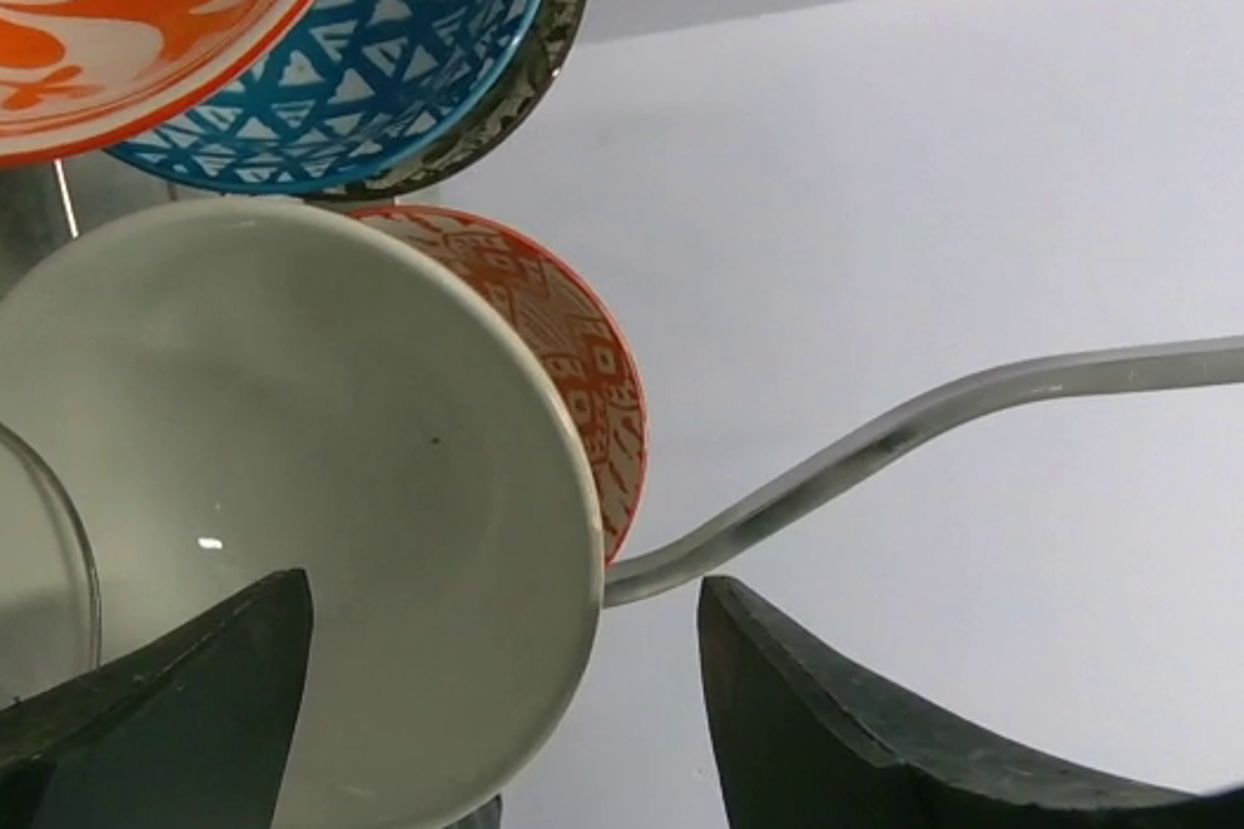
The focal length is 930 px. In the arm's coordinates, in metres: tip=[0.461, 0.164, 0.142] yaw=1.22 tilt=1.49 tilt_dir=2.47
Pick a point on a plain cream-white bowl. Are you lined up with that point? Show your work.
Plain cream-white bowl: at (256, 388)
Going straight down, the gripper lands at: (44, 623)
Gap right in the picture ~ -0.006 m (as if seen from straight overhead; perspective puts the point's pixel right of the landing spot)
Gap up in the picture ~ 0.039 m
Picture right, in the arm's axes = (cos(yaw), sin(yaw)) = (cos(1.22), sin(1.22)) = (0.344, 0.939)
Picture up, in the arm's axes = (-sin(yaw), cos(yaw)) = (-0.939, 0.344)
Move = gap right * picture right + gap up * picture up = -0.006 * (0.344, 0.939) + 0.039 * (-0.939, 0.344) = (-0.039, 0.008) m
Target = tip + move = (0.461, 0.164) + (-0.039, 0.008) = (0.422, 0.172) m
Distance to move = sqrt((-0.039)**2 + 0.008**2) = 0.040 m
Lined up (within 0.02 m)? 0.040 >= 0.02, so no
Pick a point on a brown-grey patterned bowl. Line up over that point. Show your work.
Brown-grey patterned bowl: at (532, 72)
Going straight down, the gripper lands at: (44, 623)
Gap right in the picture ~ 0.016 m
Gap up in the picture ~ 0.123 m
Picture right, in the arm's axes = (cos(yaw), sin(yaw)) = (cos(1.22), sin(1.22)) = (0.344, 0.939)
Picture up, in the arm's axes = (-sin(yaw), cos(yaw)) = (-0.939, 0.344)
Move = gap right * picture right + gap up * picture up = 0.016 * (0.344, 0.939) + 0.123 * (-0.939, 0.344) = (-0.110, 0.057) m
Target = tip + move = (0.461, 0.164) + (-0.110, 0.057) = (0.351, 0.221) m
Distance to move = sqrt((-0.110)**2 + 0.057**2) = 0.124 m
Lined up already (within 0.02 m)? 0.124 >= 0.02, so no
